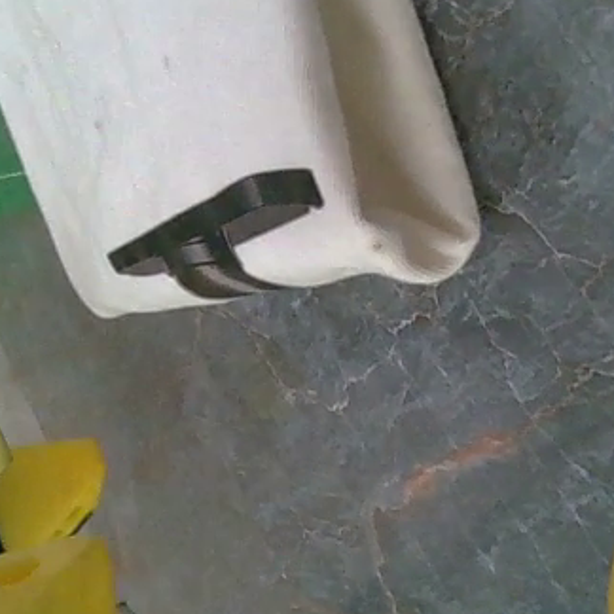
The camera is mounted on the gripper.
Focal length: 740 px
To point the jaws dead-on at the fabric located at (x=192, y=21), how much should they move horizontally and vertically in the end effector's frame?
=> 3.2 cm to the left, 5.7 cm up.
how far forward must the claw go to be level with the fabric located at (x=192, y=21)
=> 8.2 cm.
